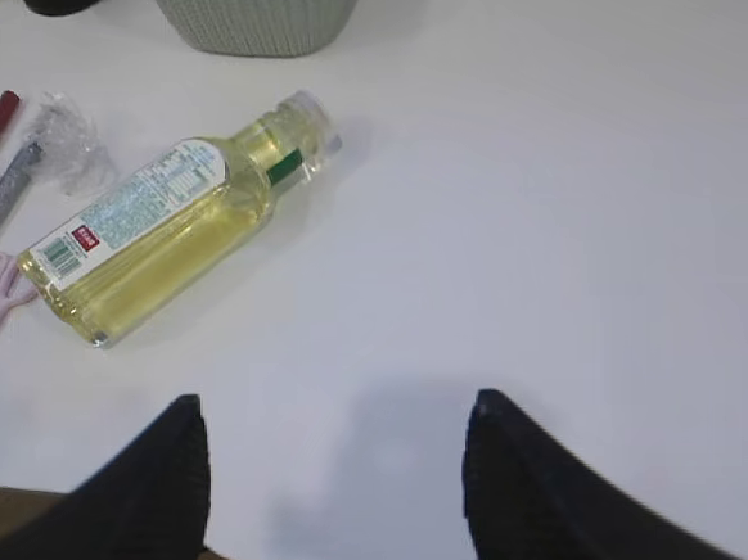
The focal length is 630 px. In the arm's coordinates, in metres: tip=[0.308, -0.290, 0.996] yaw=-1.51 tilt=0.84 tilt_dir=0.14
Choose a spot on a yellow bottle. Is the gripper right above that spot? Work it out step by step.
Yellow bottle: pixel (176, 224)
Going straight down, the gripper lands at: (363, 500)
Error right in the image ≈ -0.101 m
Error up in the image ≈ 0.147 m
Image right, in the arm's axes = (cos(yaw), sin(yaw)) = (cos(-1.51), sin(-1.51)) = (0.061, -0.998)
Image up, in the arm's axes = (-sin(yaw), cos(yaw)) = (0.998, 0.061)
Move = error right · image right + error up · image up = -0.101 · (0.061, -0.998) + 0.147 · (0.998, 0.061) = (0.141, 0.110) m
New position = tip + move = (0.308, -0.290) + (0.141, 0.110) = (0.449, -0.180) m
Distance to move = √(0.141² + 0.110²) = 0.179 m
Lined up (within 0.02 m)? 0.179 ≥ 0.02, so no
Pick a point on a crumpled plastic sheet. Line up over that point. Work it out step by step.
Crumpled plastic sheet: pixel (71, 138)
Going straight down, the gripper lands at: (363, 500)
Error right in the image ≈ -0.200 m
Error up in the image ≈ 0.247 m
Image right, in the arm's axes = (cos(yaw), sin(yaw)) = (cos(-1.51), sin(-1.51)) = (0.061, -0.998)
Image up, in the arm's axes = (-sin(yaw), cos(yaw)) = (0.998, 0.061)
Move = error right · image right + error up · image up = -0.200 · (0.061, -0.998) + 0.247 · (0.998, 0.061) = (0.234, 0.215) m
New position = tip + move = (0.308, -0.290) + (0.234, 0.215) = (0.542, -0.075) m
Distance to move = √(0.234² + 0.215²) = 0.318 m
Lined up to begin with (within 0.02 m)? 0.318 ≥ 0.02, so no
